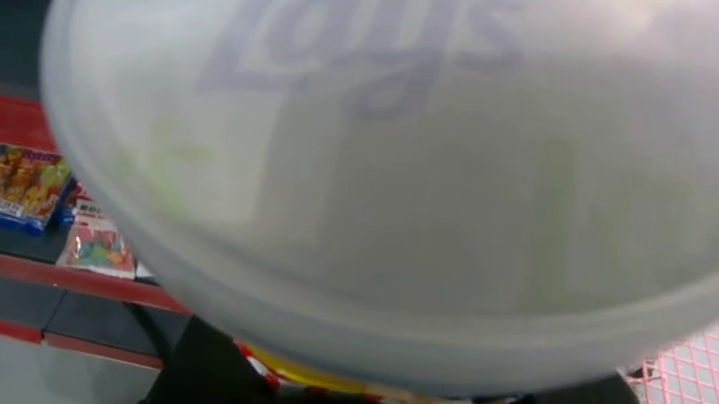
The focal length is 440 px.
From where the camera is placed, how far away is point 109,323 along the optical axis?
100.5 centimetres

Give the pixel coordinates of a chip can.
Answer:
[413, 166]

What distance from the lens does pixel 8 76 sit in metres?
0.31

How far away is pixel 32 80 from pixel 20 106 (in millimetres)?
22

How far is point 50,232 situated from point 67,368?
0.52 meters

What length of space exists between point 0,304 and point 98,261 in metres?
0.60

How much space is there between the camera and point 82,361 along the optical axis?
101.4 cm

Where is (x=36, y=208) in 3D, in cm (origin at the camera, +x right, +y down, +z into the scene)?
(-52.7, 1.0, 68.0)

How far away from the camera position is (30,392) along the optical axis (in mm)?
981

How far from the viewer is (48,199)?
0.69 meters

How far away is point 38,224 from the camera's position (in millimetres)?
670

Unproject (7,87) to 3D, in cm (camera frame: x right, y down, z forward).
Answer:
(-25.7, -8.4, 30.3)

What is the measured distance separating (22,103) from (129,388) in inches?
36.01

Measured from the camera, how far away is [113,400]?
0.98 metres

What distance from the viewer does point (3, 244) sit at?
0.67 meters
